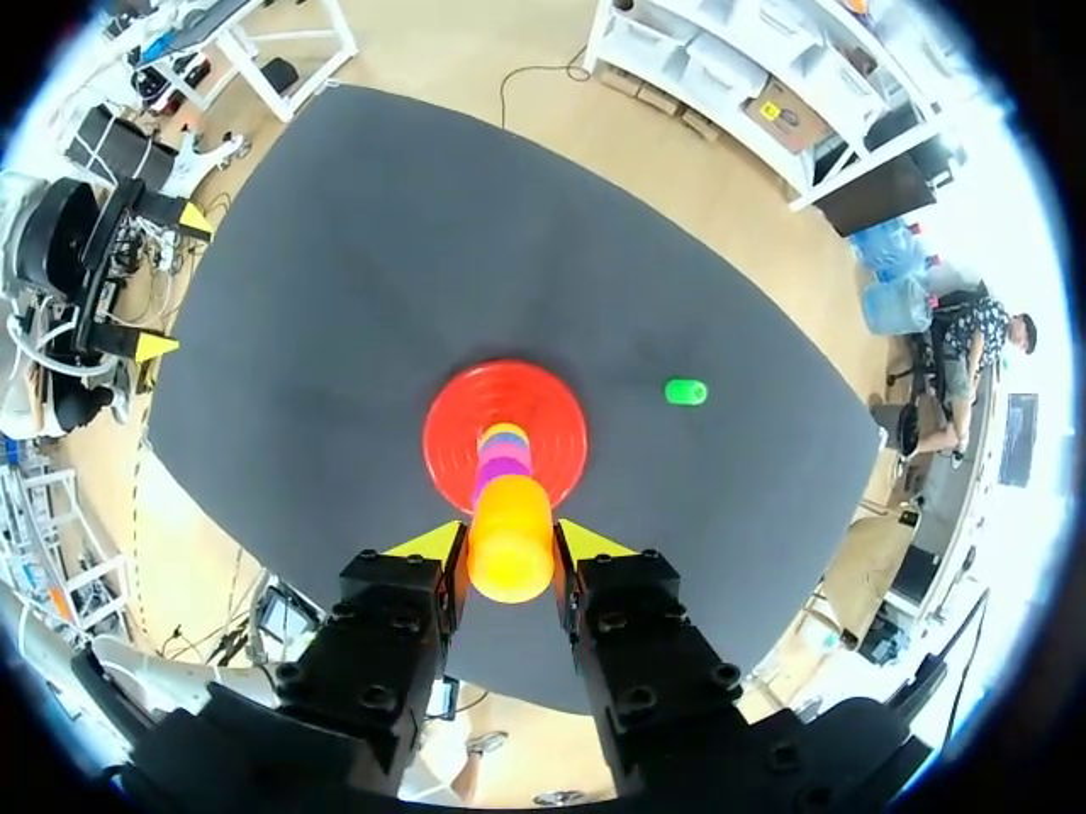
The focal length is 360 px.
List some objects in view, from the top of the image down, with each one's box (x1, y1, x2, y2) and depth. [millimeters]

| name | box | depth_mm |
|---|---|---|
| cardboard box | [680, 109, 721, 141] | 1019 |
| red plate | [423, 360, 587, 514] | 355 |
| green cylinder | [663, 378, 708, 405] | 366 |

